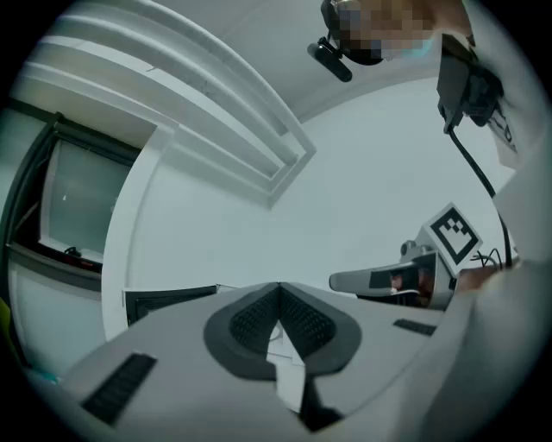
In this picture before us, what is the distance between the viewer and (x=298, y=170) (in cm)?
111.2

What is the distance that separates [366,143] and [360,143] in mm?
52

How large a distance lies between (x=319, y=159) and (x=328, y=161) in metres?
0.091

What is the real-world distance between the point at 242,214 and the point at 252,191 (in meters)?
0.252

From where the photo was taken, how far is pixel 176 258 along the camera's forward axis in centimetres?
51.3

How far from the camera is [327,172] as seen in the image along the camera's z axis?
92.6 centimetres

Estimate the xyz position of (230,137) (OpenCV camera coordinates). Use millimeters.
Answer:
(-366, -608, 866)

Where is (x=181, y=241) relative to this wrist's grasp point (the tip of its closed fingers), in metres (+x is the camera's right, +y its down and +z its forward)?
(-0.491, 0.063, 0.445)

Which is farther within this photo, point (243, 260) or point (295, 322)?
point (243, 260)

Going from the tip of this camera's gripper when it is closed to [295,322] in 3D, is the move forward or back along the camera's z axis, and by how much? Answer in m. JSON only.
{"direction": "back", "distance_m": 0.029}

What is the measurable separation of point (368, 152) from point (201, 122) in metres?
1.165

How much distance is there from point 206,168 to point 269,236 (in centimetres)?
72.1

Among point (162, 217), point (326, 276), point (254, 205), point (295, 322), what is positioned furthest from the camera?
point (254, 205)

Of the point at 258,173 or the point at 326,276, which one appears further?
the point at 258,173

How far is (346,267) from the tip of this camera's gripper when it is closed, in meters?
0.718

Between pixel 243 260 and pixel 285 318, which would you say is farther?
pixel 243 260

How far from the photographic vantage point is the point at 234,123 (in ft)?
2.707

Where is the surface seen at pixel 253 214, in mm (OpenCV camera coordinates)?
(-207, -27, 1029)

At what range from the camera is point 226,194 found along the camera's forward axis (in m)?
0.857

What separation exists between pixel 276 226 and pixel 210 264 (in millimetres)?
604

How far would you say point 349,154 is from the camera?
840 millimetres

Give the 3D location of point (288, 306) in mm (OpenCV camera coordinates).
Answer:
(7, 69, 90)

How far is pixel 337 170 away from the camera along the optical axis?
2.869 ft

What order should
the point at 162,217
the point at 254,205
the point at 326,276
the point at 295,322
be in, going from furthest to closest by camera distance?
the point at 254,205 → the point at 326,276 → the point at 162,217 → the point at 295,322

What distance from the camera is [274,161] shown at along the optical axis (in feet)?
3.980

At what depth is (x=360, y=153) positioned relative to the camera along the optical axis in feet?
2.588

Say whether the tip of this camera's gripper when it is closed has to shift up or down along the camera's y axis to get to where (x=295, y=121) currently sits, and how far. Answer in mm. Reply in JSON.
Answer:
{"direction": "up", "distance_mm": 719}
